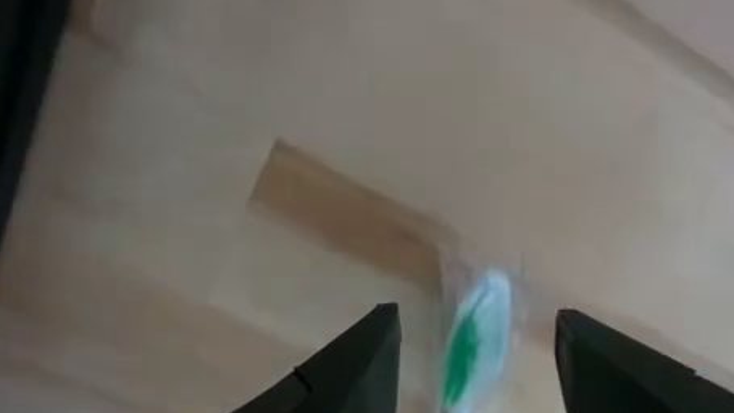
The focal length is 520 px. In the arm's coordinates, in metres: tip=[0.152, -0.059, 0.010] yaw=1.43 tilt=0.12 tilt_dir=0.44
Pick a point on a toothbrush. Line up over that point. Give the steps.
Toothbrush: pixel (465, 367)
Where the gripper would land: (468, 288)
Gap right in the image ≈ -0.001 m
Gap up in the image ≈ -0.022 m
Image right, in the arm's axes = (cos(yaw), sin(yaw)) = (cos(1.43), sin(1.43)) = (0.140, 0.990)
Image up, in the arm's axes = (-sin(yaw), cos(yaw)) = (-0.990, 0.140)
Move = gap right · image right + gap up · image up = -0.001 · (0.140, 0.990) + (-0.022) · (-0.990, 0.140) = (0.022, -0.004) m
Goal = tip + move = (0.152, -0.059) + (0.022, -0.004) = (0.174, -0.063) m
Length of the move = √(0.022² + (-0.004)²) = 0.022 m
Lined up before moving (within 0.02 m)? 0.022 ≥ 0.02, so no
